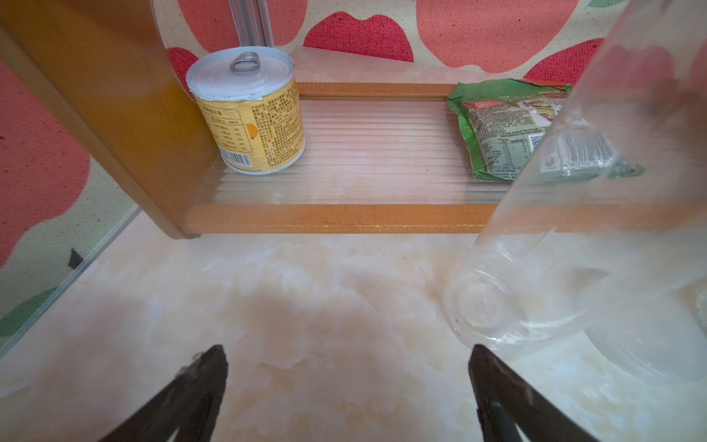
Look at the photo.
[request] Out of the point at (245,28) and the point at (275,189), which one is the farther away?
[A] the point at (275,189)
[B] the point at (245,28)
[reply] B
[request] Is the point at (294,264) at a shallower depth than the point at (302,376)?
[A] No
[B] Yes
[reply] A
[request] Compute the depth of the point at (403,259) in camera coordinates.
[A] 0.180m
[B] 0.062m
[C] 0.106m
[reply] A
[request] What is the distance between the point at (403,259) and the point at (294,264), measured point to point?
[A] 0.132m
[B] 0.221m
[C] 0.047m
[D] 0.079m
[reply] D
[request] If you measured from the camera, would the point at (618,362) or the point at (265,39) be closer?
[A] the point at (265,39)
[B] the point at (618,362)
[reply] B
